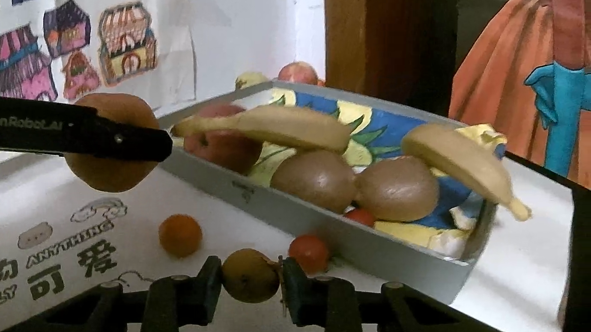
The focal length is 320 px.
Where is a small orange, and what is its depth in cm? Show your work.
Pixel: (180, 234)
Edge pixels: (168, 217), (192, 253)
Size in the image = sqrt((192 - 168)**2 + (253 - 217)**2) = 43 px
Physical size ~ 3.1 cm
Distance = focal length * physical size / size in the image = 320 * 3.1 / 43 = 23.1 cm
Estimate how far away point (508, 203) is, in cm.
16.8
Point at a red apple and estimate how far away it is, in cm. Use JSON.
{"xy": [299, 72], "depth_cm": 49.1}
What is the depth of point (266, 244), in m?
0.230
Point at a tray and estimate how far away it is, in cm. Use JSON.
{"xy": [392, 259], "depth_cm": 17.2}
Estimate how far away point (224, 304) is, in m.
0.186
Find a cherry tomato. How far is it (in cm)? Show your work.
Pixel: (308, 251)
Edge pixels: (295, 238), (326, 269)
Size in the image = sqrt((326 - 295)**2 + (269 - 238)**2) = 44 px
Physical size ~ 2.8 cm
Distance = focal length * physical size / size in the image = 320 * 2.8 / 44 = 20.4 cm
